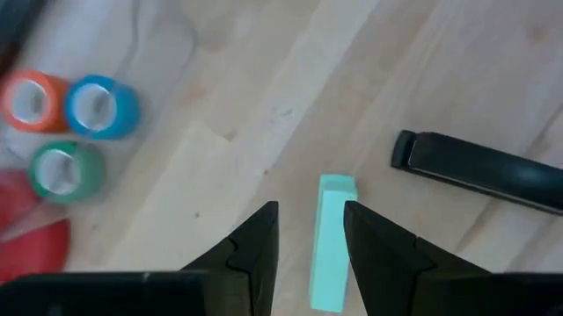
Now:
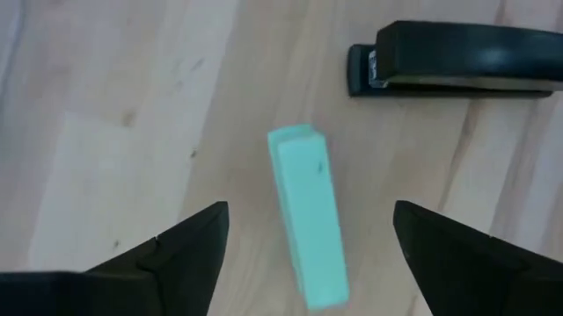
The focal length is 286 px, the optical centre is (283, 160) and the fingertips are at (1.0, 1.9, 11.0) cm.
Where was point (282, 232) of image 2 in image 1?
[310, 247]
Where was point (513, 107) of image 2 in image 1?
[530, 214]
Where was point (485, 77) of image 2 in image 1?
[479, 186]
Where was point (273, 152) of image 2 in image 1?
[320, 190]
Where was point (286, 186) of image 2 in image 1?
[321, 219]
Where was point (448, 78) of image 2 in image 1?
[455, 179]
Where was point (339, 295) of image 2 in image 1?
[336, 306]
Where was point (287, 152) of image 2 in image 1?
[328, 197]
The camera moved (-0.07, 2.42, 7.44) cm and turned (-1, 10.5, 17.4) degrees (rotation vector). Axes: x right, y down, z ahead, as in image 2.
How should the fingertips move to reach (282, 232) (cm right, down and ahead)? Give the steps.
In image 1: (310, 247)
Lens distortion: small
Without the rotation = (310, 247) rotated by (1, -10.5, -17.4) degrees = (282, 237)
Disparity in y = 237 - 232 = 5 px, too small to triangulate
Estimated depth ~ 21.1 cm
Right of the camera = (x - centre x) * depth / focal length = (282 - 283) * 21.1 / 286 = -0.1 cm
Down from the camera = (y - centre y) * depth / focal length = (232 - 160) * 21.1 / 286 = 5.3 cm
Offset = (right, down, depth) - fingertips = (-0.1, 5.3, 21.1) - (1.0, 1.9, 11.0) = (-1.1, 3.4, 10.1) cm
If I closed now, would that point be between the fingertips? no
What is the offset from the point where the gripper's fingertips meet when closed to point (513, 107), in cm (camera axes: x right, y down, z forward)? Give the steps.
In image 1: (530, 214)
Lens distortion: small
Without the rotation = (530, 214) rotated by (1, -10.5, -17.4) degrees = (454, 143)
Disparity in x = 454 - 513 = -59 px
Pixels from centre = 454 - 283 = 171 px
Depth = (focal length * move right - pixels from centre * move ahead) / disparity = (286 * (-0.07) - 171 * 7.44) / (-59) = (-20.02 - 1272.24) / (-59) = -1292.26 / (-59) = 21.9 cm
Right of the camera ~ 17.9 cm
Down from the camera ~ -4.2 cm
Offset = (right, down, depth) - fingertips = (17.9, -4.2, 21.9) - (1.0, 1.9, 11.0) = (16.9, -6.1, 10.9) cm
If I closed now, would that point be between the fingertips? no
